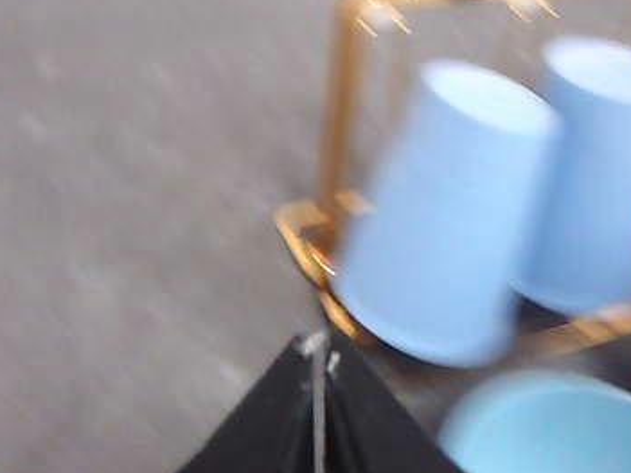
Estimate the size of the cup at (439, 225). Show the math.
True size ≈ 12.9 cm
Edges: (411, 353), (475, 65)
Size in the image = √((475 − 411)² + (353 − 65)²) = 295 px
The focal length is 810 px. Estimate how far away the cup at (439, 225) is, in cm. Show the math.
Depth = focal length × true size / size in the image = 810 × 12.9 / 295 = 35.4 cm
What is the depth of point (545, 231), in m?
0.381
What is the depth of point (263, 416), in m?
0.096
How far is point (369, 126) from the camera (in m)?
0.573
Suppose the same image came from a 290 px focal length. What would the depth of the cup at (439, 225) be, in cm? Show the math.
Depth = focal length × true size / size in the image = 290 × 12.9 / 295 = 12.7 cm
